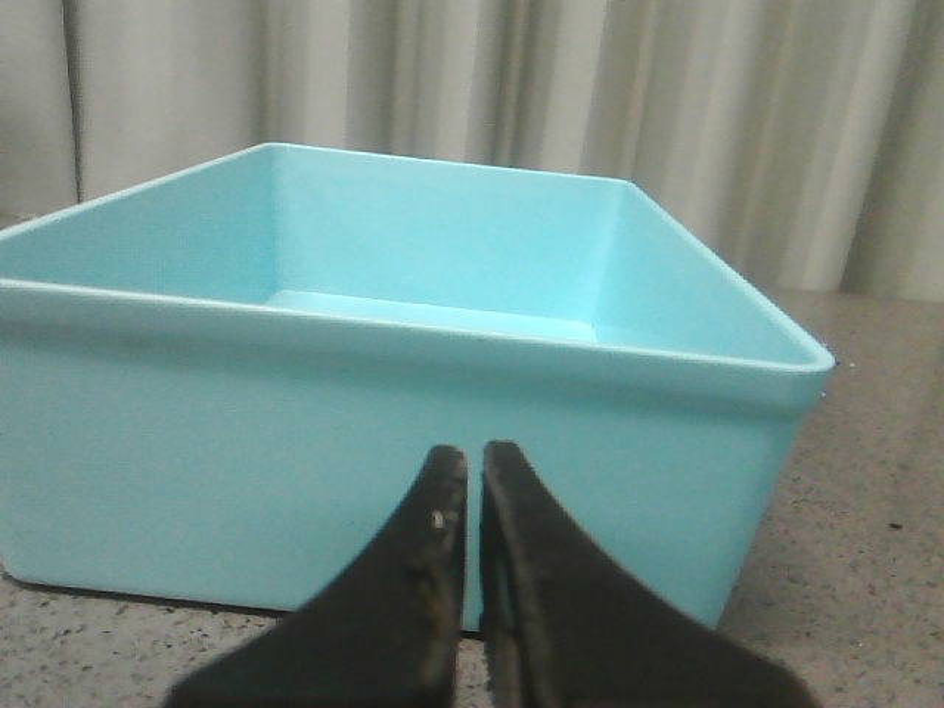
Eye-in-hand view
Question: How far to go forward till I'm level with the blue box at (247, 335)?
Answer: 79 mm more.

Question: How big is the sideways gap from the hand to the blue box, and which way?
Answer: That's 57 mm to the left.

Question: For the gripper to line up with the blue box, what vertical move in the gripper's frame is needed?
Answer: Moving 3 mm up aligns it.

